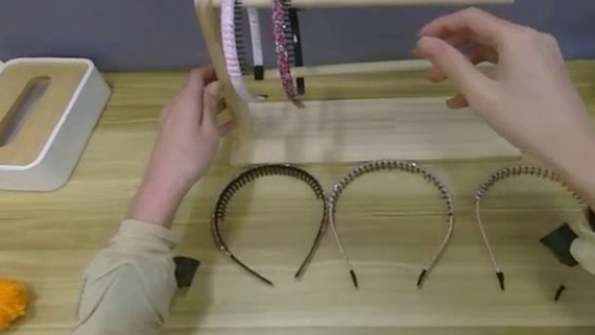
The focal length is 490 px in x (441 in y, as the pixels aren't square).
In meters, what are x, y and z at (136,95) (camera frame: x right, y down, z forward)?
(-0.221, -0.110, 0.680)

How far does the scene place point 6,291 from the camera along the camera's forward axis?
0.500 meters

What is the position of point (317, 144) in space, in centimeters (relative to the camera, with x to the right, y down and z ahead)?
(2.4, -3.0, 57.9)

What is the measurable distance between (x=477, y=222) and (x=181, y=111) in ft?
1.052

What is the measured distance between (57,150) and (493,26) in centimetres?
49.1

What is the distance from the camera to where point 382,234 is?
51.3cm

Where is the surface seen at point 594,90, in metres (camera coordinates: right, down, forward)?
(0.385, -0.109, 0.599)

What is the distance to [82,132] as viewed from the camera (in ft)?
2.013

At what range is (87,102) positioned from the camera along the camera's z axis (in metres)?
0.613

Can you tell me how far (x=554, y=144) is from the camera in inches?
11.32

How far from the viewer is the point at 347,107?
607 mm

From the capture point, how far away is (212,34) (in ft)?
1.324

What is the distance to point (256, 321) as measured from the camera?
49.2 cm

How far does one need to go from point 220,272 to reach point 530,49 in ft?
1.217

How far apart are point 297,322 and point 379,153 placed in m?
0.214

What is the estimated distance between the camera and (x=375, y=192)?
540mm

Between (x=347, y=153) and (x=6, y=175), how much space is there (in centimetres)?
37.1
